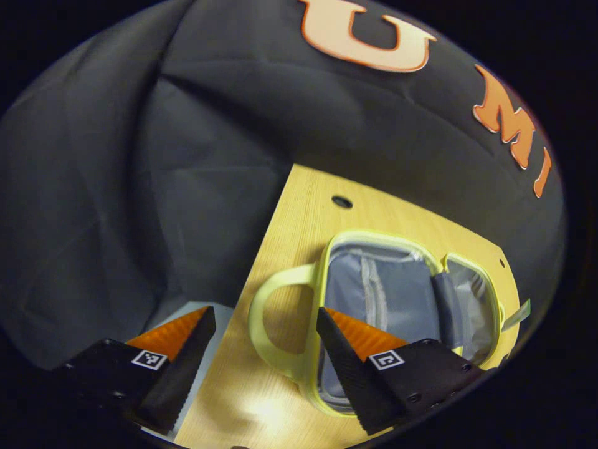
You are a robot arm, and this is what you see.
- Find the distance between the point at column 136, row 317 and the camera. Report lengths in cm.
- I'd say 47.1 cm.
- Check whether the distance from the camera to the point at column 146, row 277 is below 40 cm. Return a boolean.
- False
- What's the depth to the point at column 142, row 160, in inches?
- It's roughly 13.7 in from the lens.
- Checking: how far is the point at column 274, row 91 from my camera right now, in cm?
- Estimated at 38.0 cm.
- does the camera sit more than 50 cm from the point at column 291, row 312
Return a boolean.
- False
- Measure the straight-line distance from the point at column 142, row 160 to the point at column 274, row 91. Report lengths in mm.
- I get 375 mm.
